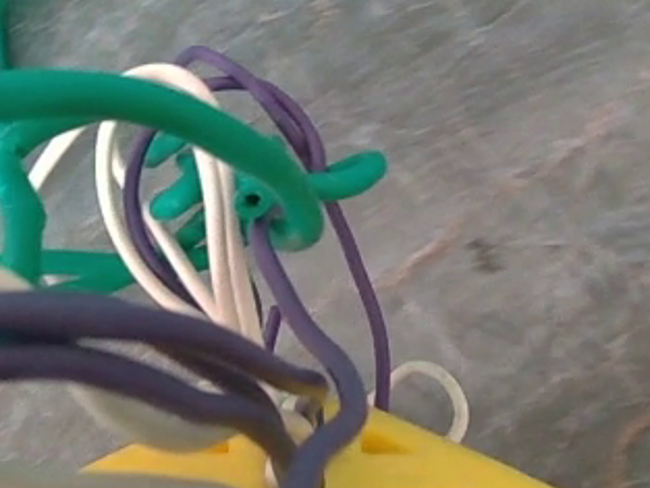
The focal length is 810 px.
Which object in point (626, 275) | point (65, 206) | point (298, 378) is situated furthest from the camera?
point (65, 206)

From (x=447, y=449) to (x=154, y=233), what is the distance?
49 millimetres

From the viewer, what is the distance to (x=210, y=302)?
10.5 centimetres

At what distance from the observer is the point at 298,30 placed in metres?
0.203

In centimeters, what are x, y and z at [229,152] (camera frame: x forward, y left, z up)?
(7.2, 0.9, 0.8)

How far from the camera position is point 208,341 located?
0.063 metres

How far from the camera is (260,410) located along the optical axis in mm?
70

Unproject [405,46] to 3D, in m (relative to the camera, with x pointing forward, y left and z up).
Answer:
(0.188, -0.019, 0.046)

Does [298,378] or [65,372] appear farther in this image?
[298,378]

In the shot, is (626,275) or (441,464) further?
(626,275)

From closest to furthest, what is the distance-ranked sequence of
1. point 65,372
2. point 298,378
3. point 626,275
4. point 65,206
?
point 65,372 → point 298,378 → point 626,275 → point 65,206

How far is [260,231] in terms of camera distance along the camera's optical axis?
0.332 ft

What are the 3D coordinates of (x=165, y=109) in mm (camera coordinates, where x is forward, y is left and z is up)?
(66, 13, 11)

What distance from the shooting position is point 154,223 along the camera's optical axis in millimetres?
109

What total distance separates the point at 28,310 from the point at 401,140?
0.473 ft

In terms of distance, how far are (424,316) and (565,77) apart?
2.38 inches

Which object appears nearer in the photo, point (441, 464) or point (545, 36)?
point (441, 464)

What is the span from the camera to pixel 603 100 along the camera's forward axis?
6.54 inches

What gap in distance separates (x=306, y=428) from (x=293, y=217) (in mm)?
22

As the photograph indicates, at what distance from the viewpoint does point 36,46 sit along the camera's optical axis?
0.251 metres

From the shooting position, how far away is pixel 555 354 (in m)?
0.171

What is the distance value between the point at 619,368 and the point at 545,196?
0.037 meters
